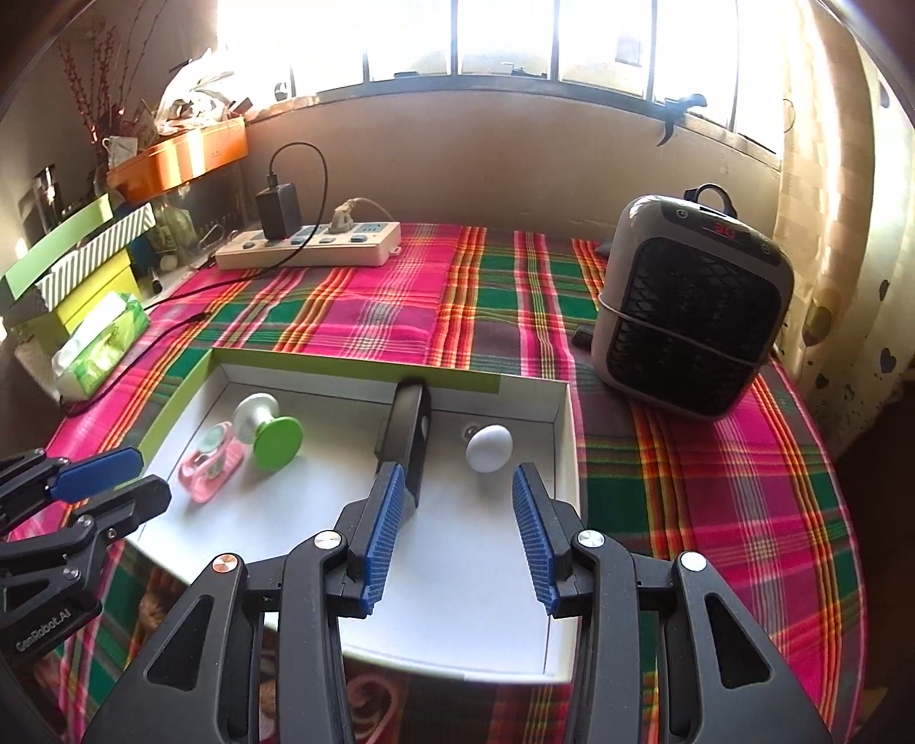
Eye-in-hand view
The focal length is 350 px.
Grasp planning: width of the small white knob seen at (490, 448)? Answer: approximately 0.023 m
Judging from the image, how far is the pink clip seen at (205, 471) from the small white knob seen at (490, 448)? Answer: approximately 0.160 m
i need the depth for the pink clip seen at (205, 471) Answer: approximately 0.158 m
